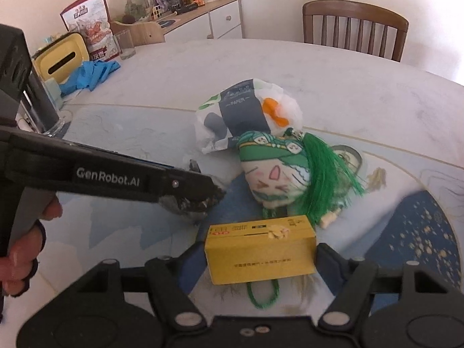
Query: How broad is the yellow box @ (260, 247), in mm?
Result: about 36 millimeters
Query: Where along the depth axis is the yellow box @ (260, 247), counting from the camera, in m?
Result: about 0.130 meters
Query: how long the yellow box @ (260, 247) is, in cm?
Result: about 6.0 centimeters
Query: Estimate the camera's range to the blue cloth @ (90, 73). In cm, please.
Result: about 46.2 centimeters
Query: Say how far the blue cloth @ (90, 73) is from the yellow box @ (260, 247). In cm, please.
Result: about 62.6 centimeters
